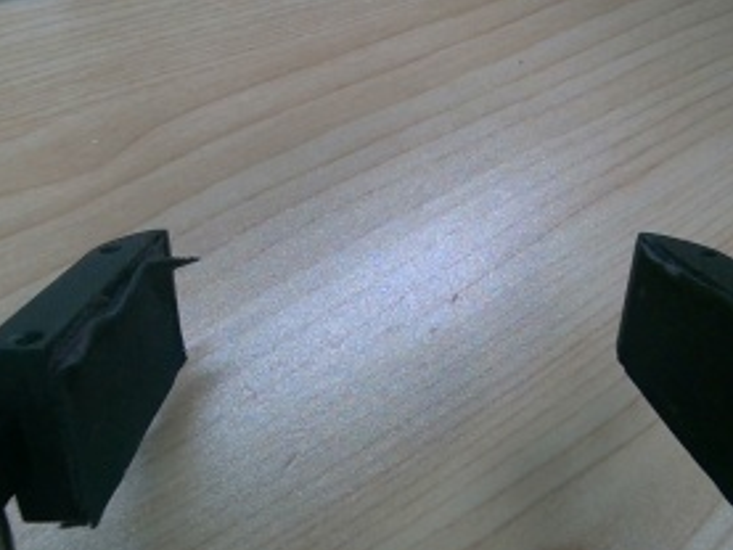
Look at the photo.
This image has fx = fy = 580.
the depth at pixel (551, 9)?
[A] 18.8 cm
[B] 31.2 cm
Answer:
A
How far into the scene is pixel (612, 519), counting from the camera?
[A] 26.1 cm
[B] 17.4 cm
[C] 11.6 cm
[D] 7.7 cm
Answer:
C
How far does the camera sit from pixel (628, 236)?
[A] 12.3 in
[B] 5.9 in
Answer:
B
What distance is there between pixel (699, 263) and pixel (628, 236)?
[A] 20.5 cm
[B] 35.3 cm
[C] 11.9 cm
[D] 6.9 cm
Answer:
D
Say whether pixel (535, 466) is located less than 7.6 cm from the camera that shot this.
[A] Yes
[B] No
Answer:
B
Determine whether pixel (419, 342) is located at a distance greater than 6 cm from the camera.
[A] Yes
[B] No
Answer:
A
